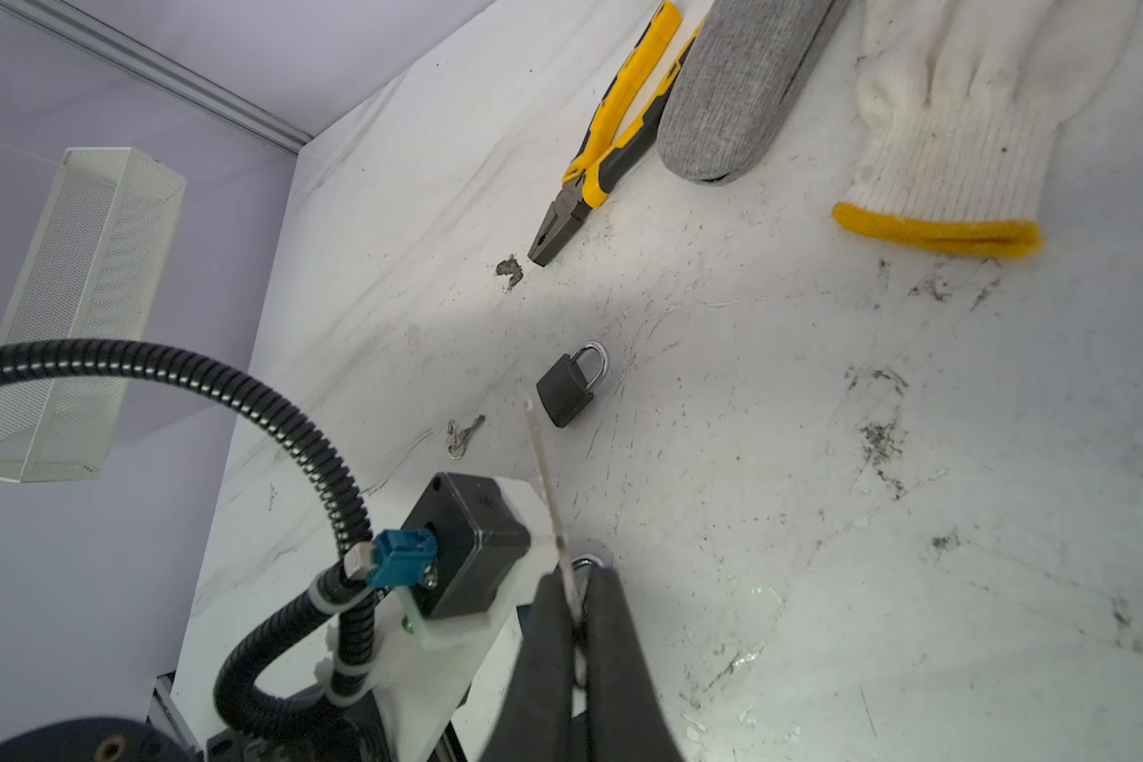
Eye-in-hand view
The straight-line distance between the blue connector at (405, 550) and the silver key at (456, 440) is 218 mm.
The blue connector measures 17 mm across.
